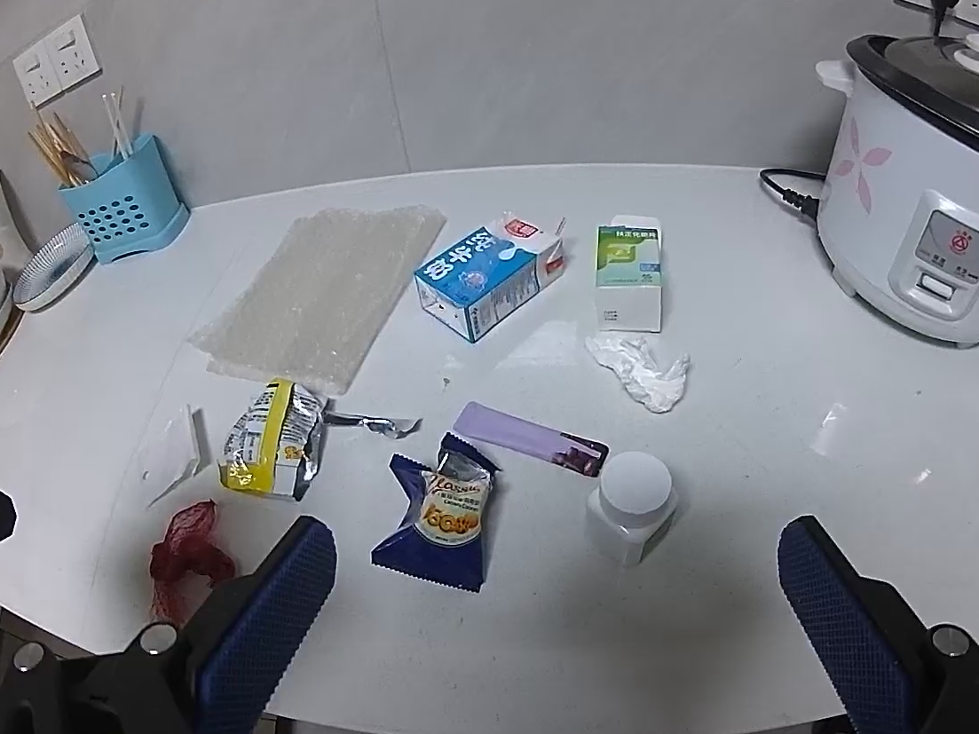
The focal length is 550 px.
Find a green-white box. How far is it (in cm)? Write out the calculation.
Pixel: (628, 273)
Endpoints: (595, 274), (662, 274)
Apparent size = 662 − 595 = 67 px
True size ≈ 5.0 cm
Depth = focal length × true size / apparent size = 550 × 5.0 / 67 = 41.0 cm
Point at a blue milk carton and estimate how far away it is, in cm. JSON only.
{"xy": [492, 283], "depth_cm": 40.7}
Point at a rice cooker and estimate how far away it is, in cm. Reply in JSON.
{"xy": [958, 210], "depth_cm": 29.7}
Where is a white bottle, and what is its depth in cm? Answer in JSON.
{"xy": [633, 504], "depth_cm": 26.5}
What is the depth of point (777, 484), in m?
0.340
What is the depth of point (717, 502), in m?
0.334
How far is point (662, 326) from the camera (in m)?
0.430
